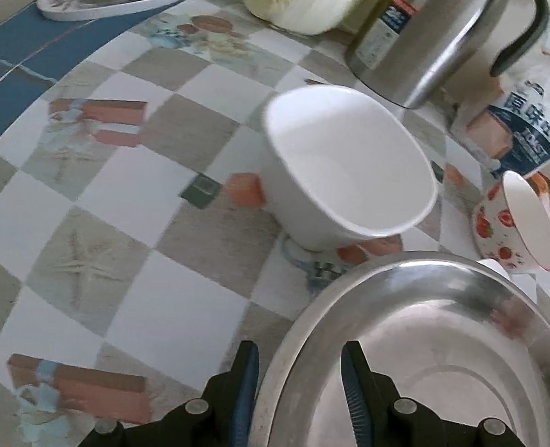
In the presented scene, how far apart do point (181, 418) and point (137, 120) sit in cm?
21.3

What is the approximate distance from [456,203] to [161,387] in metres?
0.315

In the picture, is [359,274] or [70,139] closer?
[359,274]

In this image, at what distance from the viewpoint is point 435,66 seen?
28.2cm

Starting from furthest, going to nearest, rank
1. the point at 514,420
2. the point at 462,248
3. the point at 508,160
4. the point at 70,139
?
the point at 508,160, the point at 462,248, the point at 70,139, the point at 514,420

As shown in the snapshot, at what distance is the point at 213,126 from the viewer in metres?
0.227

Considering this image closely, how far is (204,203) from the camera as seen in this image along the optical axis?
19.6 centimetres

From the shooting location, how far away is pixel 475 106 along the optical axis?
30.7 centimetres

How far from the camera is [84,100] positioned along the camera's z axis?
205 mm

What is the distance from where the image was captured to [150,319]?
0.504ft

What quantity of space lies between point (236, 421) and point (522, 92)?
406 millimetres

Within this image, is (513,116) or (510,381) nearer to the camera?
(510,381)

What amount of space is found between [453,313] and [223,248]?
0.486 ft

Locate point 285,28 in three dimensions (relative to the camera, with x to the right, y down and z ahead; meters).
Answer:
(0.008, -0.243, 0.321)

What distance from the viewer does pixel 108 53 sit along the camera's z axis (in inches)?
9.27

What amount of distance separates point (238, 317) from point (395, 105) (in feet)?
1.008

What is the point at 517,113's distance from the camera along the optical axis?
0.869 ft

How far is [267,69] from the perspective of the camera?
28.1 cm

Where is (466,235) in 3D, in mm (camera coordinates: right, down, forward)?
(195, 6, 267)

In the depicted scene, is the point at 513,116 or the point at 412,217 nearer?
the point at 412,217

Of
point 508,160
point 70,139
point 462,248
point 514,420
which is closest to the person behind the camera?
point 514,420

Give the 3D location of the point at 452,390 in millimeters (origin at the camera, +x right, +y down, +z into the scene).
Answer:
(102, 93, 133)

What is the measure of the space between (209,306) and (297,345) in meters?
0.078
